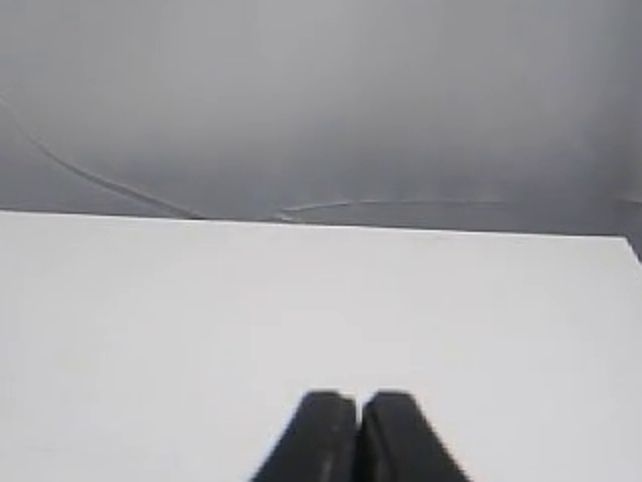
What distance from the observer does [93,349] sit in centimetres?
56.3

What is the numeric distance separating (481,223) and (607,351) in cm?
26.0

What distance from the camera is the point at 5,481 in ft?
1.490

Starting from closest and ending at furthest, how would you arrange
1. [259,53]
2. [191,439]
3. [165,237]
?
[191,439]
[165,237]
[259,53]

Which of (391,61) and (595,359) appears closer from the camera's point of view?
(595,359)

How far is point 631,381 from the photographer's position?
21.78 inches

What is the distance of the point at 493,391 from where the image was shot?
1.765ft

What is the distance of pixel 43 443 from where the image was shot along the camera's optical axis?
1.580 ft

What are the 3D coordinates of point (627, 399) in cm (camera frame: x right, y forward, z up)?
(16.7, 53.6, -8.6)

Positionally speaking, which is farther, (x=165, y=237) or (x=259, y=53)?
(x=259, y=53)

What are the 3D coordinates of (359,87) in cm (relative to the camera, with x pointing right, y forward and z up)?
(3.0, 78.7, 12.3)

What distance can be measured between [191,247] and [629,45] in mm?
371

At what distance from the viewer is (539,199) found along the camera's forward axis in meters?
0.816

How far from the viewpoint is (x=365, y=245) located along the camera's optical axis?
2.331 feet

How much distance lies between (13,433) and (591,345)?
330 mm

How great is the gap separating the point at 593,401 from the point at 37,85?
0.507 metres

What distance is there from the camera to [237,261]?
677 mm

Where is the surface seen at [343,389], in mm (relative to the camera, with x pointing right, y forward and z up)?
(12, 534, -80)

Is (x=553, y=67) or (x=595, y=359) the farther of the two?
(x=553, y=67)

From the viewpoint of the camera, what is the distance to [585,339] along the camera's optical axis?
594 mm

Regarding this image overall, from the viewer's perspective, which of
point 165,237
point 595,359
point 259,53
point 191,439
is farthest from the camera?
point 259,53

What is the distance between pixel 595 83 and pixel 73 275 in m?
0.424

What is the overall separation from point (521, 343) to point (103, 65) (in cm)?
40.9
